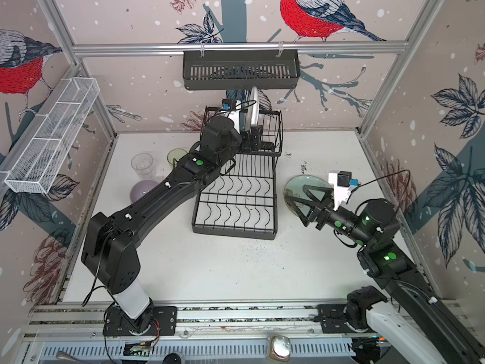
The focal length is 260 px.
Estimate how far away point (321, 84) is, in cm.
110.0
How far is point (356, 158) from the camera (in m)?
1.144
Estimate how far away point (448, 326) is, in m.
0.455
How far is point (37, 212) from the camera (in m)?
0.797
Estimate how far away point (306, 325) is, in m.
0.740
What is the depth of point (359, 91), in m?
1.108
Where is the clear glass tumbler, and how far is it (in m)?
(142, 164), 1.081 m
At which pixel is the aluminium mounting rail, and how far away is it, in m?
(195, 319), 0.763 m
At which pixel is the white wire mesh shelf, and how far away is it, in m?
(40, 161), 0.730 m
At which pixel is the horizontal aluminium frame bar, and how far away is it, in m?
(189, 47), 0.939 m
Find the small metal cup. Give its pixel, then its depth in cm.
(280, 351), 61.3 cm
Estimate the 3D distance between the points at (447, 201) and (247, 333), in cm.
70.5
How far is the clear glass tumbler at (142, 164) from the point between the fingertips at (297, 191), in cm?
65.4
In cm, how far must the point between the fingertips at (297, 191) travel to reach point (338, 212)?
11.4
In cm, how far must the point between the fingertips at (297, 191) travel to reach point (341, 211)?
11.8
